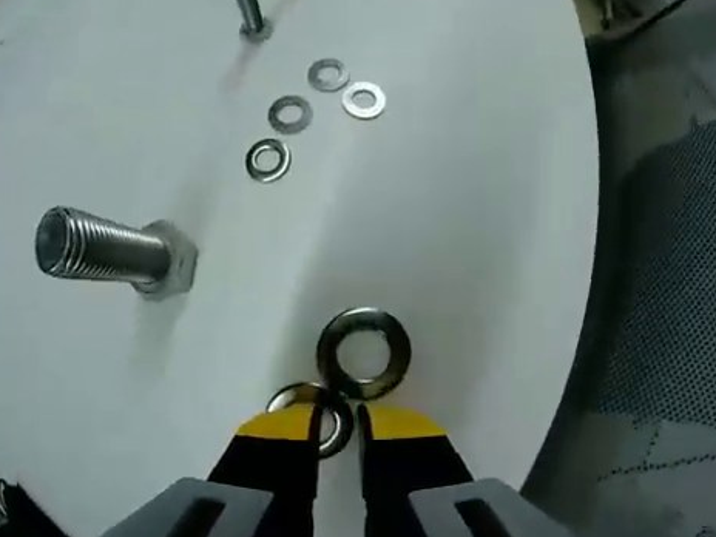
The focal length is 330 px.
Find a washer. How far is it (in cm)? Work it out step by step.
Pixel: (355, 320)
Endpoints: (317, 354), (411, 354)
Apparent size = 411 - 317 = 94 px
True size: about 3.8 cm
Distance = focal length * true size / apparent size = 330 * 3.8 / 94 = 13.3 cm
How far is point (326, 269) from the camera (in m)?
0.131
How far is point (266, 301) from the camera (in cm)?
13.0
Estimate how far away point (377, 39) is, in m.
0.140
